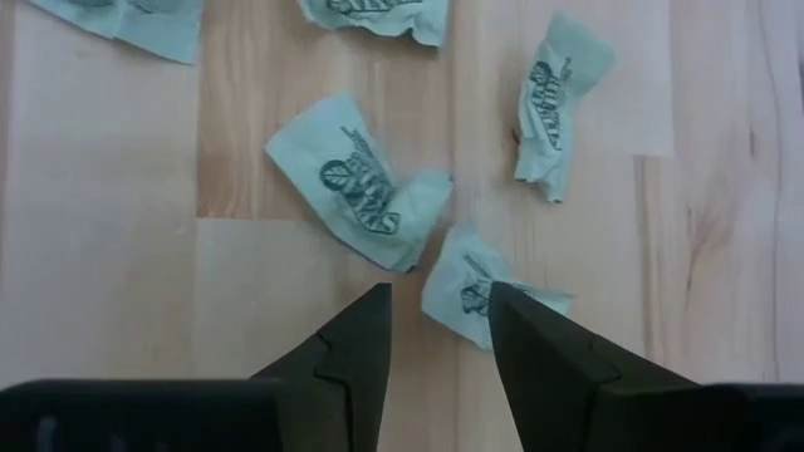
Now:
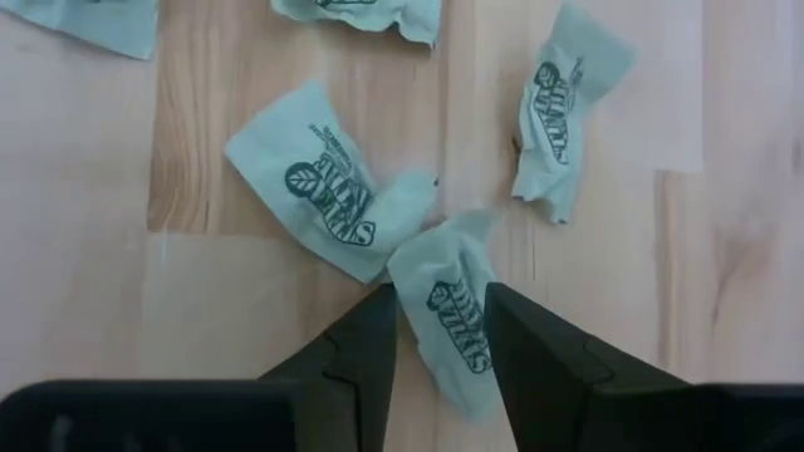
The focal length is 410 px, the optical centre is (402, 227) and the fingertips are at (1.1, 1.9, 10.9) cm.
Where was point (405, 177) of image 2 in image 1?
[424, 174]
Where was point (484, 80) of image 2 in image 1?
[486, 77]
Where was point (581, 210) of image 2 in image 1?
[573, 190]
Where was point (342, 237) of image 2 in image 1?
[369, 227]
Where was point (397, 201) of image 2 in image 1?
[418, 195]
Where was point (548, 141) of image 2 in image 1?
[544, 130]
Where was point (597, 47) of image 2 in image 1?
[584, 47]
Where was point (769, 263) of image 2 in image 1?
[732, 238]
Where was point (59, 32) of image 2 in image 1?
[115, 40]
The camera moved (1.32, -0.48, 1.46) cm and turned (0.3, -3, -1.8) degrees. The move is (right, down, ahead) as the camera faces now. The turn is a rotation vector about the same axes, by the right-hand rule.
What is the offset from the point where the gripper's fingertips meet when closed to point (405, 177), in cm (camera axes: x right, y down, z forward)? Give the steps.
Match in image 1: (424, 174)
Lens distortion: small
Without the rotation = (424, 174) rotated by (-0.3, 3, 1.8) degrees = (447, 177)
Disparity in x = 447 - 405 = 42 px
Pixels from centre = 447 - 402 = 45 px
Depth = (focal length · move right - pixels from centre · move ahead) / disparity = (410 · 1.32 - 45 · 1.46) / 42 = (541.2 - 65.7) / 42 = 475.5 / 42 = 11.3 cm
Right of the camera = (x - centre x) · depth / focal length = (405 - 402) · 11.3 / 410 = 0.1 cm
Down from the camera = (y - centre y) · depth / focal length = (177 - 227) · 11.3 / 410 = -1.4 cm
From the fingertips = (right, down, depth) - fingertips = (0.1, -1.4, 11.3) - (1.1, 1.9, 10.9) = (-1.0, -3.3, 0.4) cm
Would closing now pinch that exact spot? no
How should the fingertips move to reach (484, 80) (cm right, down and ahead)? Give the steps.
Match in image 1: (486, 77)
Lens distortion: small
Without the rotation = (486, 77) rotated by (-0.3, 3, 1.8) degrees = (513, 81)
Disparity in x = 513 - 484 = 29 px
Pixels from centre = 513 - 402 = 111 px
Depth = (focal length · move right - pixels from centre · move ahead) / disparity = (410 · 1.32 - 111 · 1.46) / 29 = (541.2 - 162.06) / 29 = 379.14 / 29 = 13.1 cm
Right of the camera = (x - centre x) · depth / focal length = (484 - 402) · 13.1 / 410 = 2.6 cm
Down from the camera = (y - centre y) · depth / focal length = (80 - 227) · 13.1 / 410 = -4.7 cm
From the fingertips = (right, down, depth) - fingertips = (2.6, -4.7, 13.1) - (1.1, 1.9, 10.9) = (1.5, -6.6, 2.2) cm
Would closing now pinch that exact spot? no
